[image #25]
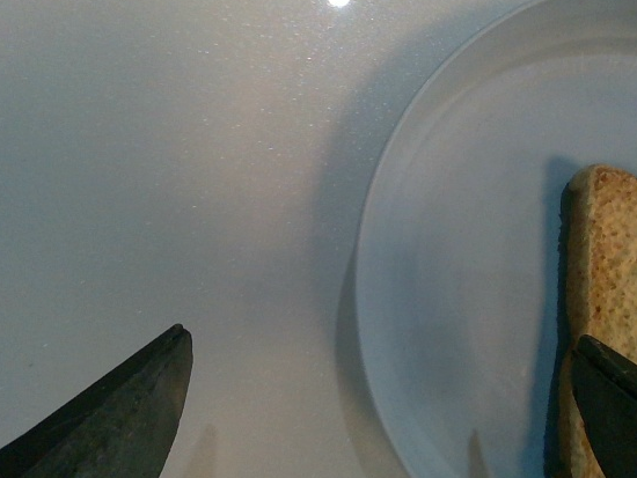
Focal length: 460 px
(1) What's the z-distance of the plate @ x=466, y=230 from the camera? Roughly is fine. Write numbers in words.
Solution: six inches
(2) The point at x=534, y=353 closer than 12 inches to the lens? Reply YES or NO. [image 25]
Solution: YES
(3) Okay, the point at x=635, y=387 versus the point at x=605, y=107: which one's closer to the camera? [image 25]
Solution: the point at x=635, y=387
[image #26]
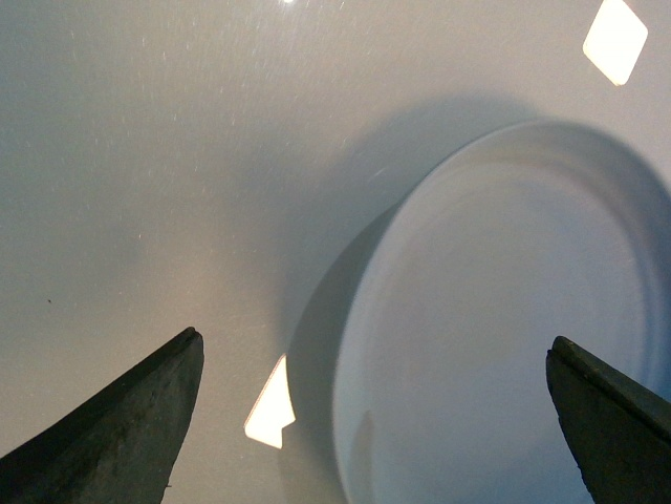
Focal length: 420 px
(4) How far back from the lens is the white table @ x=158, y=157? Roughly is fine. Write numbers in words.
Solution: five inches
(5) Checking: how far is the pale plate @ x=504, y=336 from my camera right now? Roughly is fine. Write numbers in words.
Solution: seven inches
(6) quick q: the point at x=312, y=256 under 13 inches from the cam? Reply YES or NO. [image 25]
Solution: YES
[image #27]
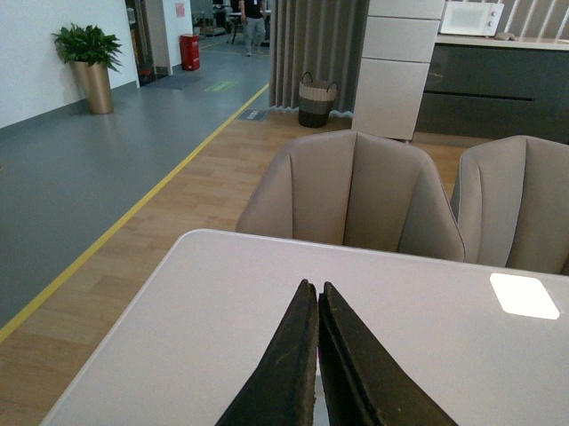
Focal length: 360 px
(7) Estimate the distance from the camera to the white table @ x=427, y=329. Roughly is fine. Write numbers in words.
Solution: twenty-one inches
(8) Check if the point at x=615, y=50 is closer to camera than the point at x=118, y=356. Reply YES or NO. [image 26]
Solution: NO
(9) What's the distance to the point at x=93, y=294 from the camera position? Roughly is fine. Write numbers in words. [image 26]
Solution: five inches
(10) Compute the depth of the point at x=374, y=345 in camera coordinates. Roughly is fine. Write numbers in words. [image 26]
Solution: six inches
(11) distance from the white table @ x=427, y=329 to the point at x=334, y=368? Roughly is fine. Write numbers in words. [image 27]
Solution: twenty-one inches
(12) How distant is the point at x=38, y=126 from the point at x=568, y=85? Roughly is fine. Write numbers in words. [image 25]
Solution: seven inches
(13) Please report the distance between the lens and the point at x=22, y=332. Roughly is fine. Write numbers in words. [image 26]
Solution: five inches
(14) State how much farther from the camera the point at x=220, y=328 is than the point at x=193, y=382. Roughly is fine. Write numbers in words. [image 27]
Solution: three inches
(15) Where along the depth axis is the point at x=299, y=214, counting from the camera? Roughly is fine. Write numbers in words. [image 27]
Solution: thirty-two inches
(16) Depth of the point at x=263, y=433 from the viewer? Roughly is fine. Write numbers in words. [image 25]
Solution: six inches
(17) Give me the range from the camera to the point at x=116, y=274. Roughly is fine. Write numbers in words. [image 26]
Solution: five inches
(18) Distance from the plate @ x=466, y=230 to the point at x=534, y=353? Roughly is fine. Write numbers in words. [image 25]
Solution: two inches
